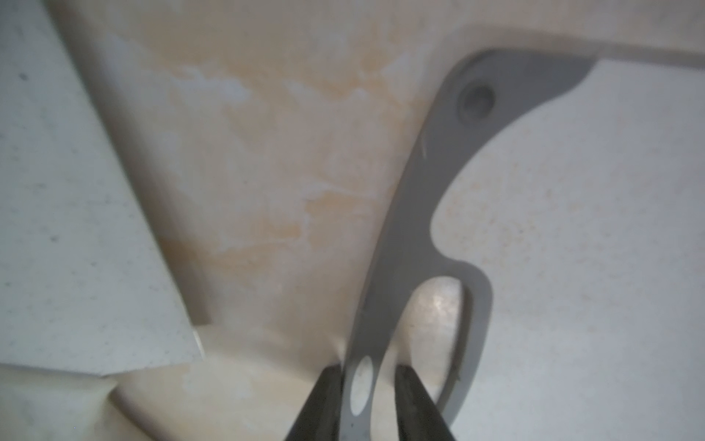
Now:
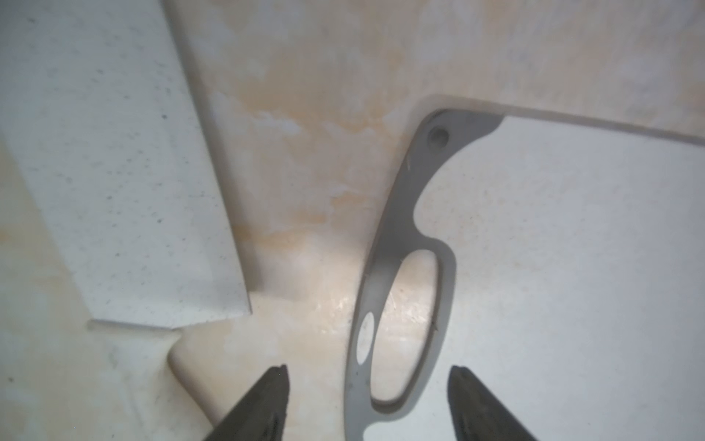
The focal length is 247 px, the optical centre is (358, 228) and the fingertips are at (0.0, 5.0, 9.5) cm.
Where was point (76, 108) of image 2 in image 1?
out of view
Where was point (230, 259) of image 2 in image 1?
[163, 290]
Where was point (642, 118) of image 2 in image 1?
out of view
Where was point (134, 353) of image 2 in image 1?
[54, 408]
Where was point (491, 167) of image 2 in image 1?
[562, 151]
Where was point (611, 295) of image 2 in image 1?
out of view
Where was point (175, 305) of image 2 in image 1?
[101, 347]
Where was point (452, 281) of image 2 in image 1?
[485, 319]
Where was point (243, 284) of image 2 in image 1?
[188, 321]
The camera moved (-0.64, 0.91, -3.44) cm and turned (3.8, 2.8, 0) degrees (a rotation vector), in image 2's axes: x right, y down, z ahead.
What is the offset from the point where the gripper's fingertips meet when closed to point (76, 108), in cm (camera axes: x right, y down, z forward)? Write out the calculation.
Same point in image 1: out of view, so can't triangulate
Estimated depth: about 8.3 cm
Right of the camera: about -9.4 cm
Down from the camera: about -3.8 cm
Offset = (right, down, depth) - fingertips = (-9.4, -3.8, 8.3) - (0.0, 5.0, 9.5) = (-9.4, -8.8, -1.2) cm
Would closing now pinch that exact spot? no
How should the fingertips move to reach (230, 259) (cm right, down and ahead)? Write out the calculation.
Same point in image 1: (163, 290)
Lens distortion: small
With the camera's turn undone = (163, 290) rotated by (-3.8, -2.8, 0) degrees = (138, 311)
Shift in x = 138 - 230 = -92 px
Pixels from centre = 138 - 358 = -220 px
Depth = (focal length * move right - pixels from centre * move ahead) / shift = (247 * (-0.64) - (-220) * (-3.44)) / (-92) = (-158.08 - 756.8) / (-92) = -914.88 / (-92) = 9.9 cm
Right of the camera = (x - centre x) * depth / focal length = (230 - 358) * 9.9 / 247 = -5.1 cm
Down from the camera = (y - centre y) * depth / focal length = (259 - 228) * 9.9 / 247 = 1.2 cm
Offset = (right, down, depth) - fingertips = (-5.1, 1.2, 9.9) - (0.0, 5.0, 9.5) = (-5.1, -3.8, 0.4) cm
Would closing now pinch that exact spot? no
